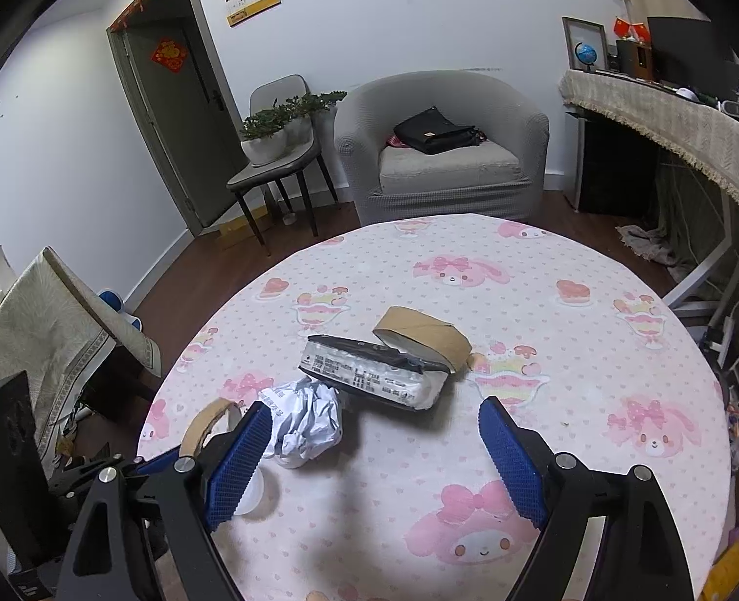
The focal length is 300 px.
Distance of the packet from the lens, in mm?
140 mm.
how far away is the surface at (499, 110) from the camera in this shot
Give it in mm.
858 mm.
